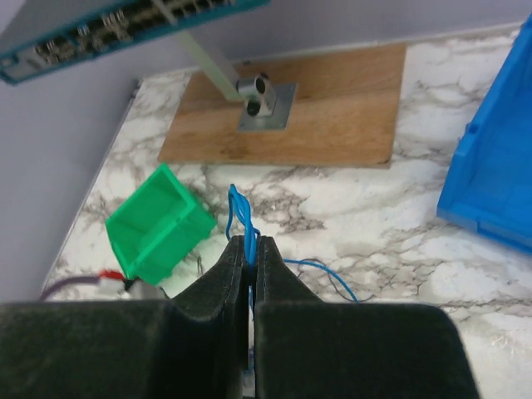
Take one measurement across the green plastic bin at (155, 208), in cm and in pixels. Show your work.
Real span ≈ 13.0 cm
Opposite edges: (126, 201), (183, 257)
Span in the image = √((183 − 126)² + (257 − 201)²) = 80 px
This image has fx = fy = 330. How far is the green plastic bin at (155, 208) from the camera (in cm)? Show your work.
Distance = focal length × real span ÷ span in the image = 330 × 13.0 ÷ 80 = 53.6 cm
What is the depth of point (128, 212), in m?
0.538
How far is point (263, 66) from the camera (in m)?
0.635
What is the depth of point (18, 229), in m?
0.660
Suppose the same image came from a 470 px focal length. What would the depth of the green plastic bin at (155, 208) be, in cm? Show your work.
Distance = focal length × real span ÷ span in the image = 470 × 13.0 ÷ 80 = 76.4 cm
